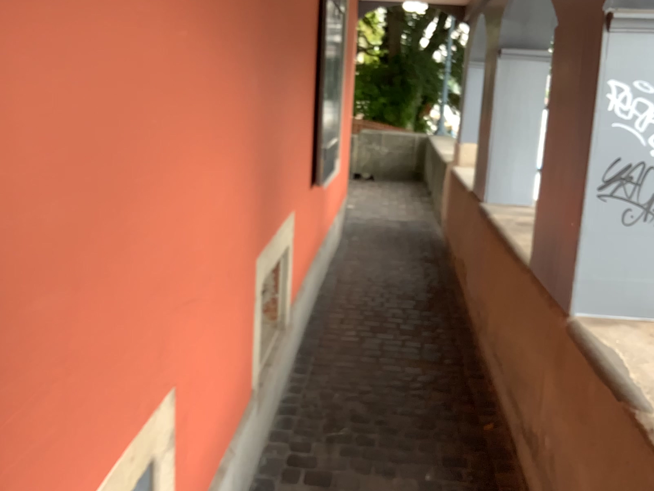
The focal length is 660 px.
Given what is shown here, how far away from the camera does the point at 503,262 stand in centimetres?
320

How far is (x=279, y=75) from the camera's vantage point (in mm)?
2451

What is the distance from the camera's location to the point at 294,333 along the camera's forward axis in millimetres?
3422

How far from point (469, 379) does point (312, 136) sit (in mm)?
1507

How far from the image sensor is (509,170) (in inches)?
162

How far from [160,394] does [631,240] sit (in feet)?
4.93

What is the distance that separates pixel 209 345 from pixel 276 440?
108 cm

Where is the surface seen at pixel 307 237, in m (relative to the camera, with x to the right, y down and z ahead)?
(-0.11, -0.04, 3.69)

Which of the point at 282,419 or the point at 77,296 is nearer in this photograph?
the point at 77,296

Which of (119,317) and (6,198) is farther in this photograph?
(119,317)

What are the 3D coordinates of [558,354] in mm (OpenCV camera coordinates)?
(745, 351, 2119)

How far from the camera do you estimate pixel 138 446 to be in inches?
48.3

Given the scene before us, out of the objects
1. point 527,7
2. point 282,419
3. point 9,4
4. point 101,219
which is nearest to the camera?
point 9,4

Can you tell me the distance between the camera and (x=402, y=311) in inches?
166

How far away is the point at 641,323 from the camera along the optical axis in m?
2.06

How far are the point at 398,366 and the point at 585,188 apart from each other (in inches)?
63.5

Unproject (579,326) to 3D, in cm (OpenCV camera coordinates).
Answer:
(77, 25, 200)

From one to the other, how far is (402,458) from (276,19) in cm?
168

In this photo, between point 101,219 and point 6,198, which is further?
point 101,219

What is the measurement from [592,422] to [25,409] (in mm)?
1450

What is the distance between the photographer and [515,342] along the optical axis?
2.78 meters

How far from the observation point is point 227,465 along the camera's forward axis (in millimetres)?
1960

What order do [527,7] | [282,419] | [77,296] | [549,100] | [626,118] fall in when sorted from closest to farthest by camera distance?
1. [77,296]
2. [626,118]
3. [549,100]
4. [282,419]
5. [527,7]
